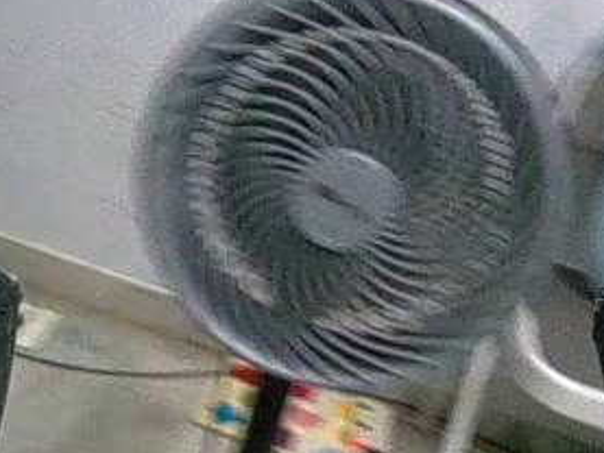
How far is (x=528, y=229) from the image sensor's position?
54.3 cm

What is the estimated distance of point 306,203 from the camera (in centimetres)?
54.5

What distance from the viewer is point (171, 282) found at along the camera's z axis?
22.41 inches

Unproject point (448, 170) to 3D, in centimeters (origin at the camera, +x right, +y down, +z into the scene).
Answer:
(8.7, -3.3, 54.5)

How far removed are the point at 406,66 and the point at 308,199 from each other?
0.098m

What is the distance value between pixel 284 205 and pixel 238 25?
0.371ft

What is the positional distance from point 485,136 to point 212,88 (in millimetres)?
165

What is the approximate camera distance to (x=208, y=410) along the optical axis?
130.9 cm

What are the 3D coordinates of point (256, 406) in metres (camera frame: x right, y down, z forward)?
(-0.039, 0.149, 0.726)

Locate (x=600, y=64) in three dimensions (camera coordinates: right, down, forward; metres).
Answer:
(0.371, -0.202, 1.147)

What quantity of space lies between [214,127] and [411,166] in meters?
0.122

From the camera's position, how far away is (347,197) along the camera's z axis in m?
0.541

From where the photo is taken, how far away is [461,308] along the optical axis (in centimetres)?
55.7

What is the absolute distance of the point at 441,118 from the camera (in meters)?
0.539

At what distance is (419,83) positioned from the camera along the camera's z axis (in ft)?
1.755

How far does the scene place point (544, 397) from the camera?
96.3 centimetres

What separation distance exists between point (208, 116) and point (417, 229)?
14.6cm
